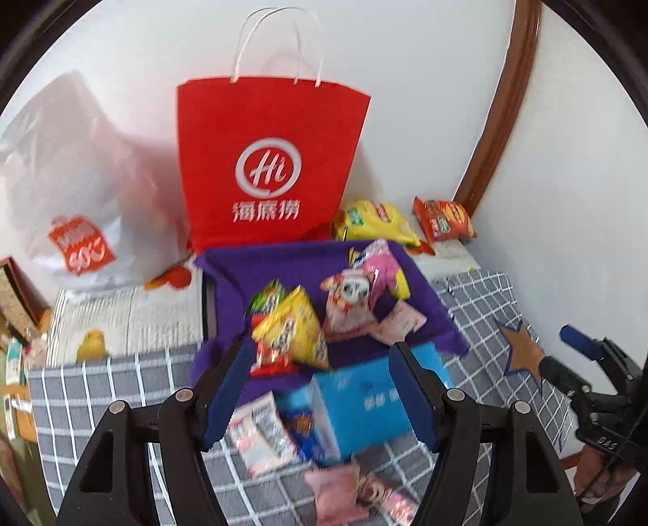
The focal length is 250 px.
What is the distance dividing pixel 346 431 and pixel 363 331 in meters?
0.15

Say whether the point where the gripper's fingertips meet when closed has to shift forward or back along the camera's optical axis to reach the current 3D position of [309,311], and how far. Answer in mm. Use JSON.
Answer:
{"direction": "forward", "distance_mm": 124}

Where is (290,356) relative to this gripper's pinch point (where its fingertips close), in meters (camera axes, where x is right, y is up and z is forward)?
(-0.029, -0.042, 0.115)

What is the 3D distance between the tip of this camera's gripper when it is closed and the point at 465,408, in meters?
0.08

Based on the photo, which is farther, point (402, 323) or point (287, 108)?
point (402, 323)

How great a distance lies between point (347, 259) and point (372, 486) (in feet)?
1.11

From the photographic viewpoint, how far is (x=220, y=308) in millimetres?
310

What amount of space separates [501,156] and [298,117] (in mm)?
597

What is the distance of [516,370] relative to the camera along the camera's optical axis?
32.2cm

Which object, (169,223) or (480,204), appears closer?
(169,223)

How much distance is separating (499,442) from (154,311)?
1.233 ft

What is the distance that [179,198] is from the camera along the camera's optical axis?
37.0cm

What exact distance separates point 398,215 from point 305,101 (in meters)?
0.33

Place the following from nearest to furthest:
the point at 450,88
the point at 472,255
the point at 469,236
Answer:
the point at 450,88 → the point at 469,236 → the point at 472,255

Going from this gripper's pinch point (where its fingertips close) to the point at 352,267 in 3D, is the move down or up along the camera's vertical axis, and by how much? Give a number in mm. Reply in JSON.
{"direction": "up", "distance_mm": 55}

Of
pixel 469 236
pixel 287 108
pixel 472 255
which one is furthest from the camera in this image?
pixel 472 255

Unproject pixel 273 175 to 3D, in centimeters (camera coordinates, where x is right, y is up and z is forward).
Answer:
(-6.0, 13.7, 30.0)

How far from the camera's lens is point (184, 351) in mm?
260

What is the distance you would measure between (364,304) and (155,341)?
276 mm

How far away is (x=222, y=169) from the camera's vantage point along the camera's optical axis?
0.27m

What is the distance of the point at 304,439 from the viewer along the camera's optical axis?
0.721 feet

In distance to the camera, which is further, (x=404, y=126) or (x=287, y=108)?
(x=404, y=126)

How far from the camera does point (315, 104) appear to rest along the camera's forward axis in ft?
0.78

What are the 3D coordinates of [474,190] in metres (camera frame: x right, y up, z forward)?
(0.452, 0.265, 0.590)

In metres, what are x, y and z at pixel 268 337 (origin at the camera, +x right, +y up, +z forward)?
(-0.053, -0.059, 0.252)

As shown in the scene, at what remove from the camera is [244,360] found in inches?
4.03

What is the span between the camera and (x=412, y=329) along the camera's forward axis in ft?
1.08
